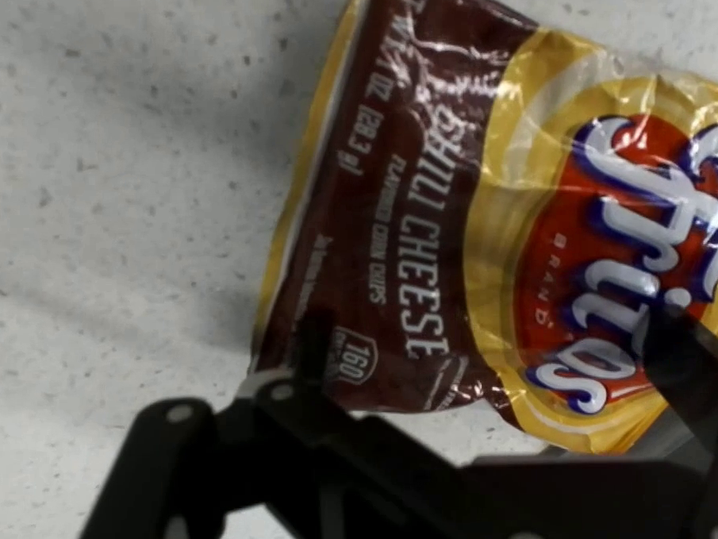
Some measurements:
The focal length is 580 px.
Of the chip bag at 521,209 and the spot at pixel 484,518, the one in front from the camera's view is the spot at pixel 484,518.
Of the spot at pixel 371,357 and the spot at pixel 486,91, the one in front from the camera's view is the spot at pixel 486,91.
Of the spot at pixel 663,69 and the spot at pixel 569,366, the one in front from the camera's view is the spot at pixel 663,69.
